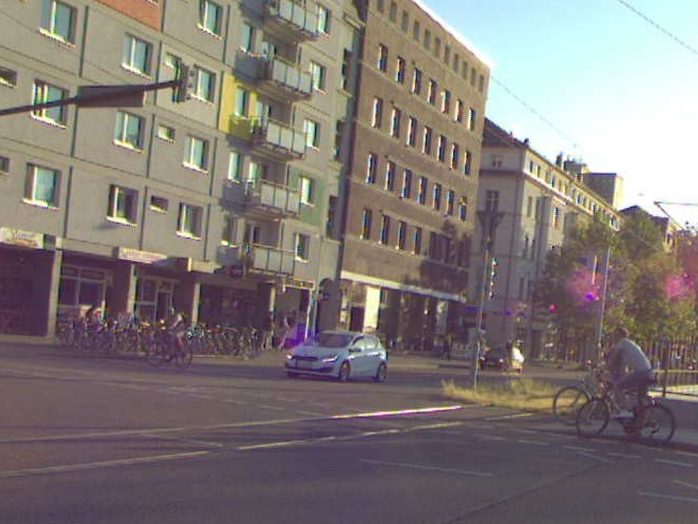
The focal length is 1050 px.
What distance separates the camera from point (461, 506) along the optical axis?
839 centimetres

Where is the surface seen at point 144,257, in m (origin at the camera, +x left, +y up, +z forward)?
(8.17, 0.12, 42.73)

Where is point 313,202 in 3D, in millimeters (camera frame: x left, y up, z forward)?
(1786, 2912, 55094)

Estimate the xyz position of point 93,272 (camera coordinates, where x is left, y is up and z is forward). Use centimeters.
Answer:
(1050, -44, 4408)

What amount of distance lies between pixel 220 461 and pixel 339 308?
48.9 meters

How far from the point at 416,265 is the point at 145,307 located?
2509 cm

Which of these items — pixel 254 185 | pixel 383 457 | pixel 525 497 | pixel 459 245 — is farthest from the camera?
pixel 459 245

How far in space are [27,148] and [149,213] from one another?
6.98 m

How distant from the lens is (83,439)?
33.8 feet

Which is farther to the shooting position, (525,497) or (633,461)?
(633,461)

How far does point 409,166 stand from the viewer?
65942 millimetres

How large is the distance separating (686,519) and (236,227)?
40.6 metres

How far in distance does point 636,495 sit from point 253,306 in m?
42.6

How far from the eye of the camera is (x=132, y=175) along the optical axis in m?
42.0

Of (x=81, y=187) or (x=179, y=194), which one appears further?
(x=179, y=194)

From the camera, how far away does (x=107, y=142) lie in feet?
133

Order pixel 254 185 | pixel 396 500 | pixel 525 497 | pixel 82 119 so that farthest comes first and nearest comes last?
pixel 254 185, pixel 82 119, pixel 525 497, pixel 396 500

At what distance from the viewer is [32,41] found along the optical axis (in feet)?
121

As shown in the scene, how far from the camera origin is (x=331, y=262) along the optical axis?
5772 centimetres

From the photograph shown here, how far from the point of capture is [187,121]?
45.0 metres

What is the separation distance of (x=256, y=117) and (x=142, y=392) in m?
35.8

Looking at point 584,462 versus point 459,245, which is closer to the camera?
point 584,462

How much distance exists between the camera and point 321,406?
17425mm
